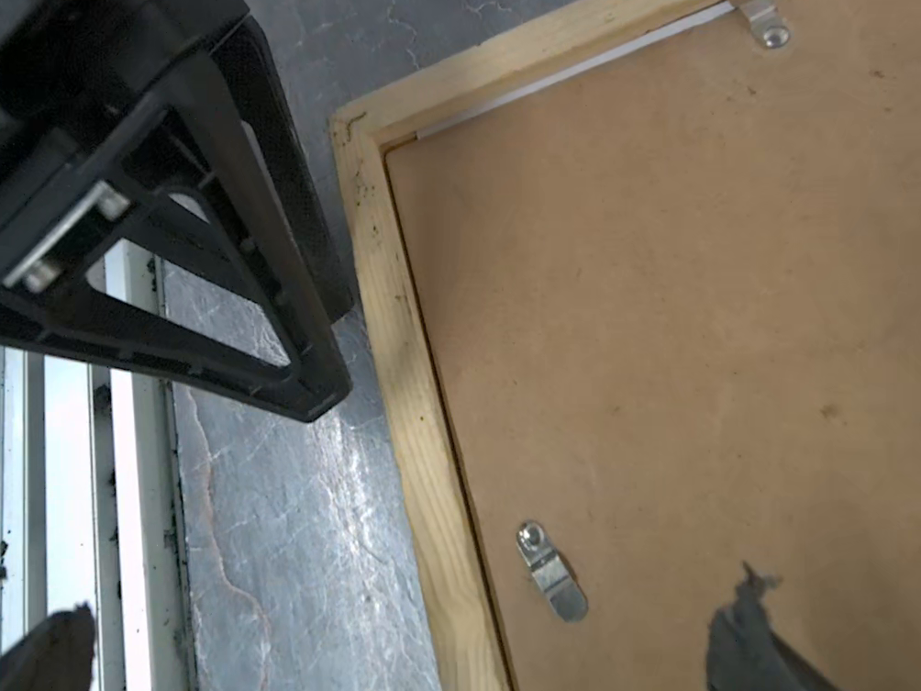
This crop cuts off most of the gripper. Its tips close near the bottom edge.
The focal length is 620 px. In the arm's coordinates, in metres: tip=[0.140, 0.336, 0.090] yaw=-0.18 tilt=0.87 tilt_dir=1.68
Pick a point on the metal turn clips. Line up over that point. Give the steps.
Metal turn clips: pixel (549, 571)
Going straight down, the gripper lands at: (469, 610)
Gap right in the image ≈ 0.019 m
Gap up in the image ≈ 0.008 m
Image right, in the arm's axes = (cos(yaw), sin(yaw)) = (cos(-0.18), sin(-0.18)) = (0.984, -0.179)
Image up, in the arm's axes = (-sin(yaw), cos(yaw)) = (0.179, 0.984)
Move = gap right × image right + gap up × image up = 0.019 × (0.984, -0.179) + 0.008 × (0.179, 0.984) = (0.020, 0.004) m
Target = tip + move = (0.140, 0.336) + (0.020, 0.004) = (0.160, 0.340) m
Distance to move = √(0.020² + 0.004²) = 0.02040 m
Already lined up (within 0.02 m)? 0.02040 ≥ 0.02, so no
